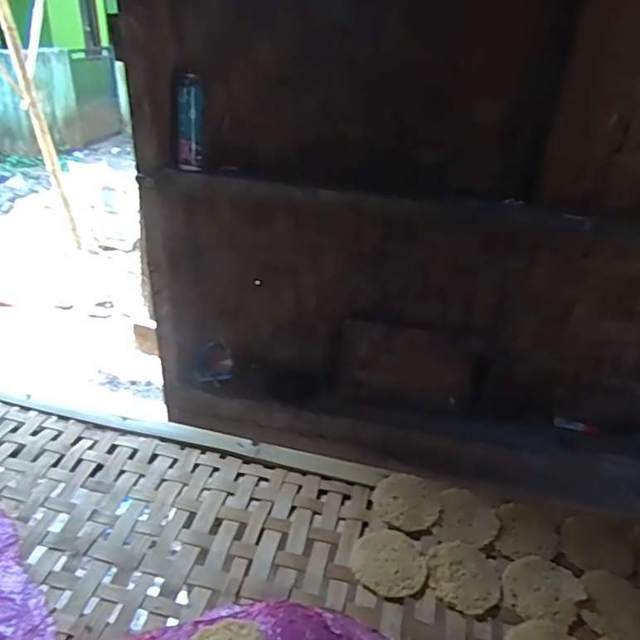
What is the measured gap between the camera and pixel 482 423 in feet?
3.186

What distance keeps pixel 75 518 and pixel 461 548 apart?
0.439 meters

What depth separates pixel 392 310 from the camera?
3.142 ft

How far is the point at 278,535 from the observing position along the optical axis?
0.612 meters

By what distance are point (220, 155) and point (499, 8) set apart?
1.476 feet

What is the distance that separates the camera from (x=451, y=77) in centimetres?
76.4

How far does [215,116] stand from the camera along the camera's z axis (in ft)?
2.755

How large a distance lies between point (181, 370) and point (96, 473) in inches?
14.22

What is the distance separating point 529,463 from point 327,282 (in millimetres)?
490

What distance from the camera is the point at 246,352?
1042 mm

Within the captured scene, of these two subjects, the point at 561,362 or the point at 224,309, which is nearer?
the point at 561,362

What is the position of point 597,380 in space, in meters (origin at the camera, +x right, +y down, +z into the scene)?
(0.471, 0.104, 0.915)

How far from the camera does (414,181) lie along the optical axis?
0.827 meters

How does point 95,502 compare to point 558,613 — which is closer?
point 558,613

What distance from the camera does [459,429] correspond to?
97.2 centimetres

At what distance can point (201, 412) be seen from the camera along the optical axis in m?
1.061

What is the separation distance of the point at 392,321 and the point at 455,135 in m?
0.329

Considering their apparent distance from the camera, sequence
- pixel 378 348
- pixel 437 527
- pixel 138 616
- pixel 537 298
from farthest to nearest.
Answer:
pixel 378 348, pixel 537 298, pixel 437 527, pixel 138 616

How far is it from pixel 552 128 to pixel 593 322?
0.329 meters

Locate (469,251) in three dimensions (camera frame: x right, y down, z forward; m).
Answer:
(0.238, -0.109, 0.855)

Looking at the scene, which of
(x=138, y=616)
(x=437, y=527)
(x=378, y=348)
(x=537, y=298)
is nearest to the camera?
(x=138, y=616)

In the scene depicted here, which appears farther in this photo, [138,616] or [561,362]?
[561,362]

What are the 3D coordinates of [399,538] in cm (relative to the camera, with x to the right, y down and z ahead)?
(9.0, 24.8, 61.2)
